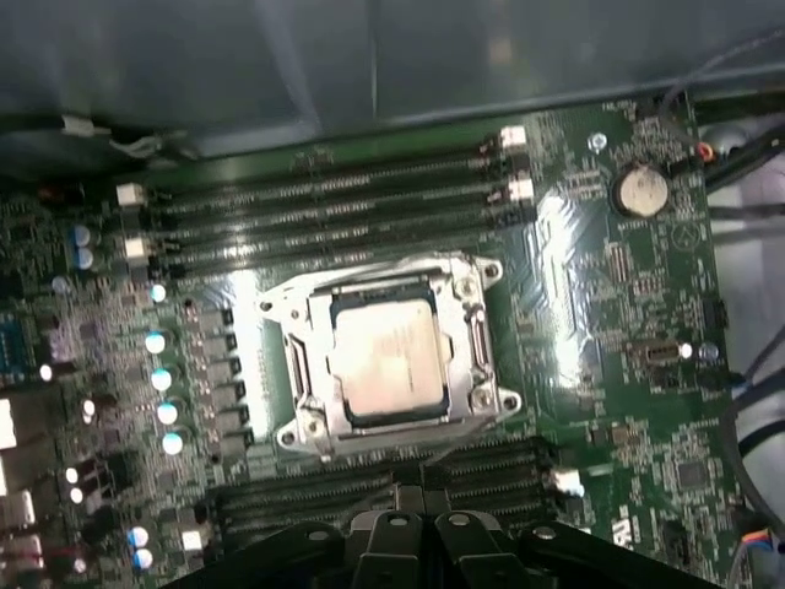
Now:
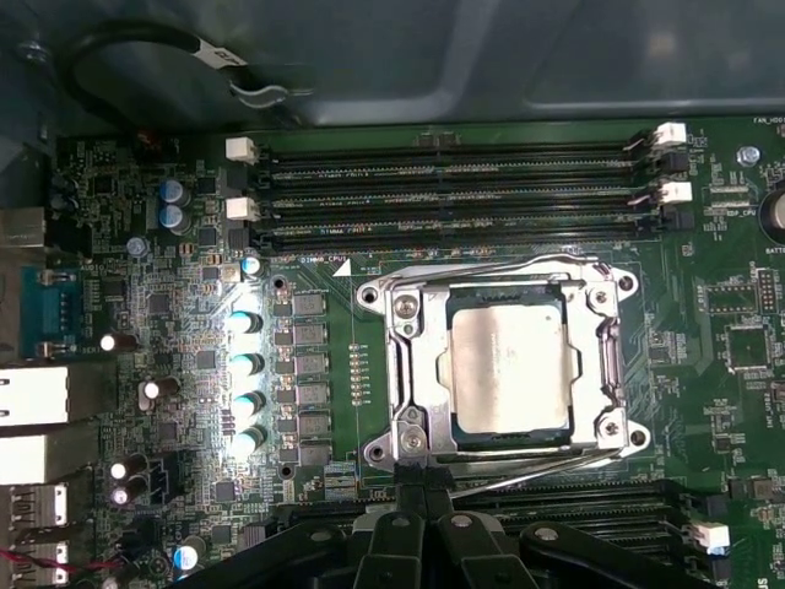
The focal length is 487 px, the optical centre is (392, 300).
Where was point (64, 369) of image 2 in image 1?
[7, 402]
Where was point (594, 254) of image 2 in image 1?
[459, 249]
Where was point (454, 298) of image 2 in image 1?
[337, 302]
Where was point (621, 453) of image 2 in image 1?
[496, 418]
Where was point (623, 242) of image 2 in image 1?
[488, 234]
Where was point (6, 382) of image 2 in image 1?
out of view
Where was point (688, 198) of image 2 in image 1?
[530, 194]
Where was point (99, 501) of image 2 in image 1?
[65, 498]
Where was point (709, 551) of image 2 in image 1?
[564, 492]
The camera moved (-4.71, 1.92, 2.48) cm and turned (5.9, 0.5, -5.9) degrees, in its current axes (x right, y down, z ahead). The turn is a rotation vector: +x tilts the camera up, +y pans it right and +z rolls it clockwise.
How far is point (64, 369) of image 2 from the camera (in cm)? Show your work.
Match in image 1: (7, 402)
Lens distortion: small
Corrected for the turn = (7, 402) rotated by (-5.9, -0.5, 5.9) degrees = (-20, 414)
Parallax in x = -20 − 64 = -84 px
Pixels from centre = -20 − 392 = -412 px
Depth = (focal length × move right − pixels from centre × move ahead) ÷ parallax = (487 × (-4.71) − (-412) × 2.48) ÷ (-84) = (-2293.77 − (-1021.76)) ÷ (-84) = -1272.01 ÷ (-84) = 15.1 cm
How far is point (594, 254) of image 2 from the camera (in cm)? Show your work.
Match in image 1: (459, 249)
Lens distortion: small
Corrected for the turn = (459, 249) rotated by (-5.9, -0.5, 5.9) degrees = (457, 306)
Parallax in x = 457 − 594 = -137 px
Pixels from centre = 457 − 392 = 65 px
Depth = (focal length × move right − pixels from centre × move ahead) ÷ parallax = (487 × (-4.71) − 65 × 2.48) ÷ (-137) = (-2293.77 − 161.2) ÷ (-137) = -2454.97 ÷ (-137) = 17.9 cm
